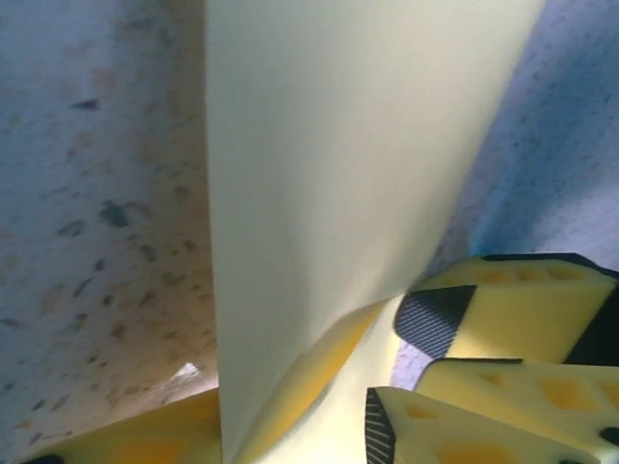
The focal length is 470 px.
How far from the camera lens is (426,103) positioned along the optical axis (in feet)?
0.33

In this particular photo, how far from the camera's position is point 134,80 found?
0.06m

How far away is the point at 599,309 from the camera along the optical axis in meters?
0.14

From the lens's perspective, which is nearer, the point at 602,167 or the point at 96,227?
the point at 96,227

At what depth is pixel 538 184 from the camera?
0.17 metres

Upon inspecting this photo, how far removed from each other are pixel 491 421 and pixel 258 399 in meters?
0.04

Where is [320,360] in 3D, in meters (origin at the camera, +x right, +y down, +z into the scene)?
(0.003, 0.031, 0.112)

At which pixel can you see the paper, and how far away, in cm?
[328,130], 8.3 cm

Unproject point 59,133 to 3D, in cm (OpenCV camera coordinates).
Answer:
(-3.0, -1.2, 5.6)

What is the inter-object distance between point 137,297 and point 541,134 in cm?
13.8

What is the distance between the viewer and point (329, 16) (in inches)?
2.86

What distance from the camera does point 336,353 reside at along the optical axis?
0.12m

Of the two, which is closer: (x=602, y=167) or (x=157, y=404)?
(x=157, y=404)

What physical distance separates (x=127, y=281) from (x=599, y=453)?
8.7 centimetres

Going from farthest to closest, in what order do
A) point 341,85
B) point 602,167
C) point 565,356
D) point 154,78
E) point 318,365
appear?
point 602,167, point 565,356, point 318,365, point 341,85, point 154,78

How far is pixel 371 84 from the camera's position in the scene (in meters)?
0.09

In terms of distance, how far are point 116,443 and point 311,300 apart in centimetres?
4.7

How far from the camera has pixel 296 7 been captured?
2.69 inches
